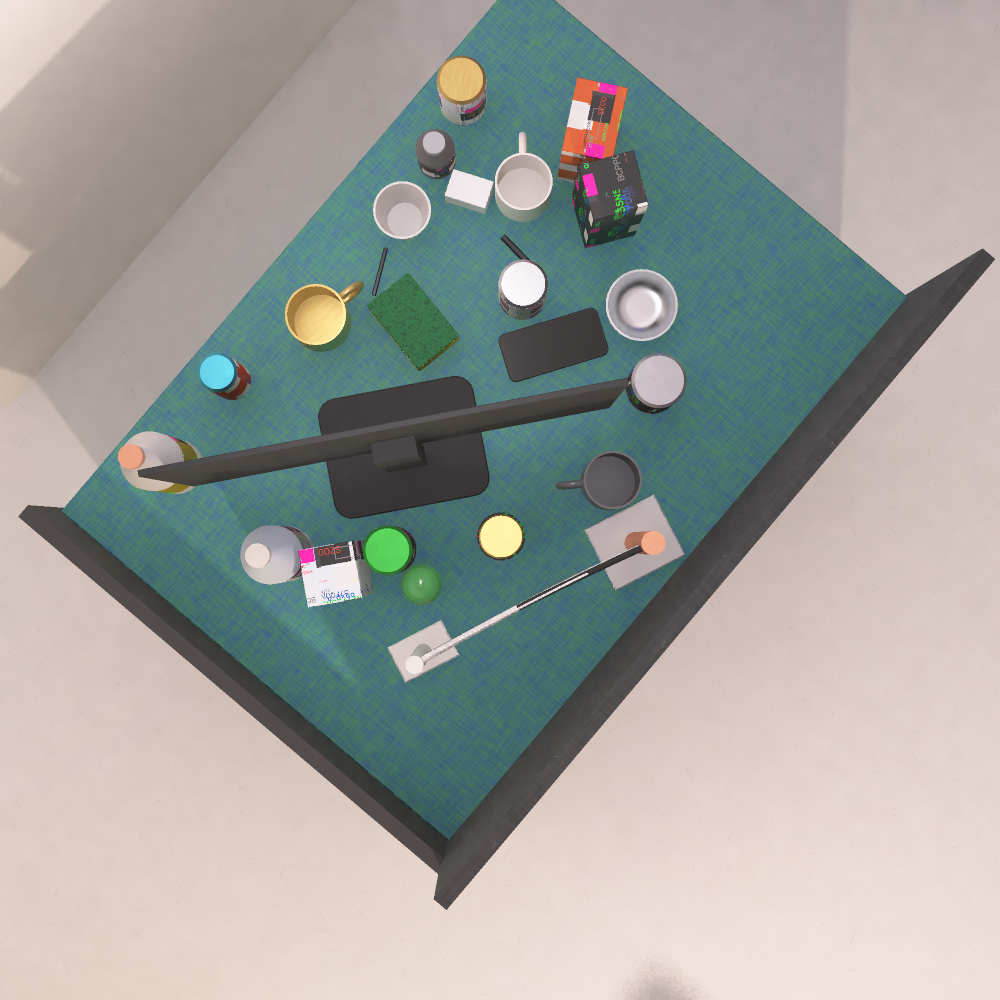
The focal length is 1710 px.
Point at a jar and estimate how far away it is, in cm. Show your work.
Position in the image: (501, 536)
Opposite edges: (484, 519), (517, 552)
Span in the image = sqrt((517 - 484)**2 + (552 - 519)**2) = 47 px
True span ~ 6.1 cm
Depth = focal length * true span / span in the image = 1710 * 6.1 / 47 = 221.9 cm
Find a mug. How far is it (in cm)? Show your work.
Position in the image: (523, 185)
Opposite edges: (505, 215), (540, 158)
Span in the image = sqrt((540 - 505)**2 + (215 - 158)**2) = 67 px
True span ~ 9.2 cm
Depth = focal length * true span / span in the image = 1710 * 9.2 / 67 = 234.8 cm
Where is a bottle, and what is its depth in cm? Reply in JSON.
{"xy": [153, 455], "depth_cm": 215.3}
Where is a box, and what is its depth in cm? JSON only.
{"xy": [609, 199], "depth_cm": 217.9}
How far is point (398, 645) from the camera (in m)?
2.37
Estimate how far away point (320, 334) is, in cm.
239.0
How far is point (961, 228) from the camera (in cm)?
301.4
